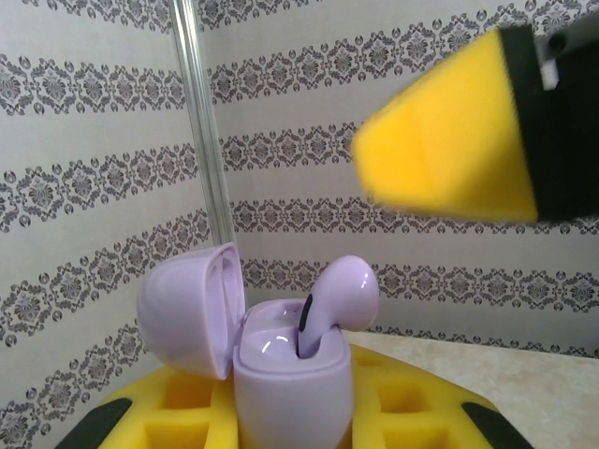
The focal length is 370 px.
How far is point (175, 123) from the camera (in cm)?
69.6
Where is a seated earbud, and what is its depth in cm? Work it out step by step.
Location: (337, 299)
Edges: (301, 320), (376, 281)
Size in the image = √((376 − 301)² + (320 − 281)²) = 85 px
Actual size ≈ 1.7 cm
Distance from the camera = focal length × actual size / size in the image = 370 × 1.7 / 85 = 7.4 cm
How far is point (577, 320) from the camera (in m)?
0.588
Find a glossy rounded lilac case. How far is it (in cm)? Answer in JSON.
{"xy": [285, 379], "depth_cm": 5.3}
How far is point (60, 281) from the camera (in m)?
0.497
